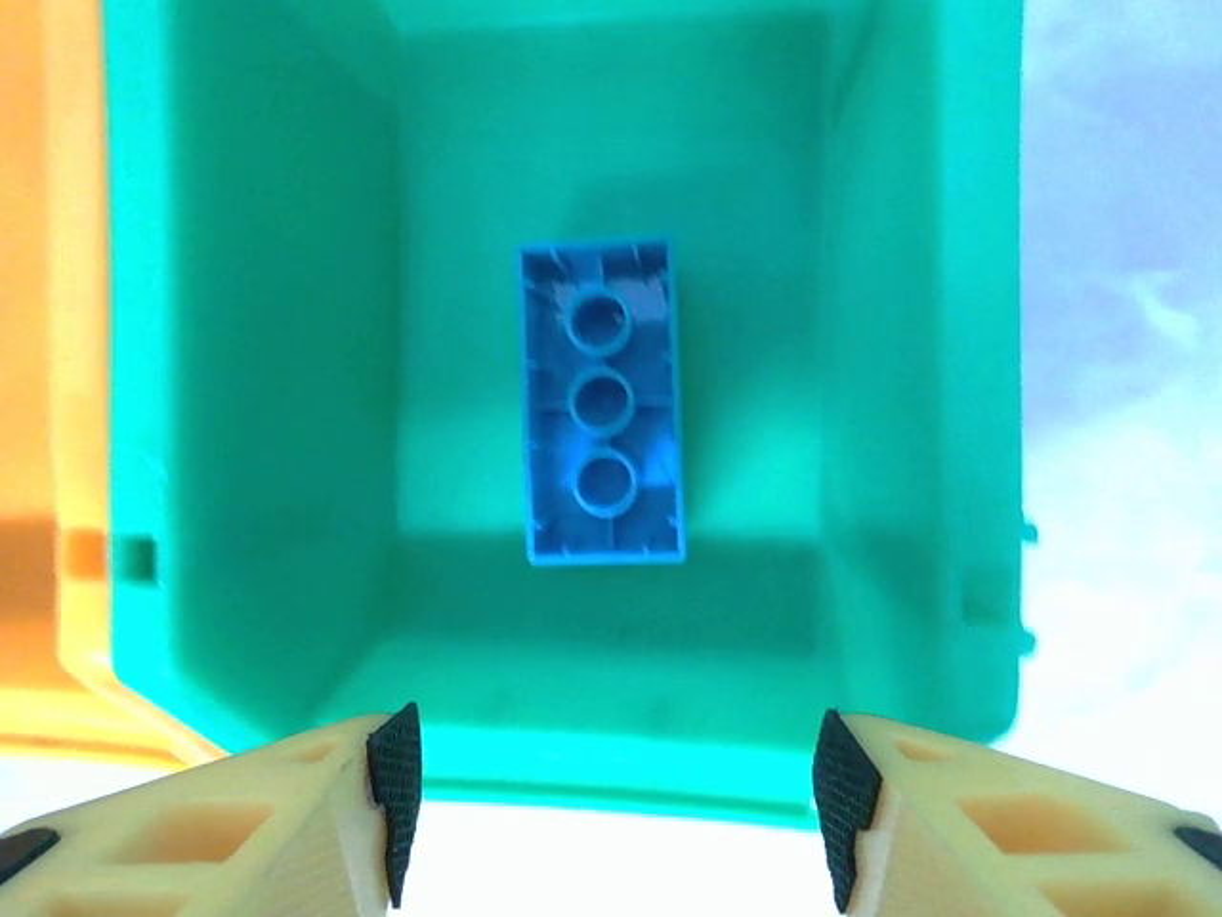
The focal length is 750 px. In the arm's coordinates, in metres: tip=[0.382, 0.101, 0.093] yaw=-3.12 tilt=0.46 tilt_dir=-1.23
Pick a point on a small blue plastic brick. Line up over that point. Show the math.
Small blue plastic brick: pixel (604, 472)
Going straight down, the gripper lands at: (667, 617)
Gap right in the image ≈ -0.011 m
Gap up in the image ≈ 0.033 m
Image right, in the arm's axes = (cos(yaw), sin(yaw)) = (cos(-3.12), sin(-3.12)) = (-1.000, -0.022)
Image up, in the arm's axes = (-sin(yaw), cos(yaw)) = (0.022, -1.000)
Move = gap right · image right + gap up · image up = -0.011 · (-1.000, -0.022) + 0.033 · (0.022, -1.000) = (0.012, -0.033) m
Target = tip + move = (0.382, 0.101) + (0.012, -0.033) = (0.394, 0.068) m
Length of the move = √(0.012² + (-0.033)²) = 0.035 m
Lined up before moving (within 0.02 m)? 0.035 ≥ 0.02, so no
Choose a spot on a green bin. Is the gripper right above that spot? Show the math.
Green bin: pixel (337, 170)
Going straight down, the gripper lands at: (667, 617)
Gap right in the image ≈ -0.062 m
Gap up in the image ≈ 0.093 m
Image right, in the arm's axes = (cos(yaw), sin(yaw)) = (cos(-3.12), sin(-3.12)) = (-1.000, -0.022)
Image up, in the arm's axes = (-sin(yaw), cos(yaw)) = (0.022, -1.000)
Move = gap right · image right + gap up · image up = -0.062 · (-1.000, -0.022) + 0.093 · (0.022, -1.000) = (0.064, -0.092) m
Target = tip + move = (0.382, 0.101) + (0.064, -0.092) = (0.446, 0.009) m
Length of the move = √(0.064² + (-0.092)²) = 0.112 m
Lined up (within 0.02 m)? 0.112 ≥ 0.02, so no
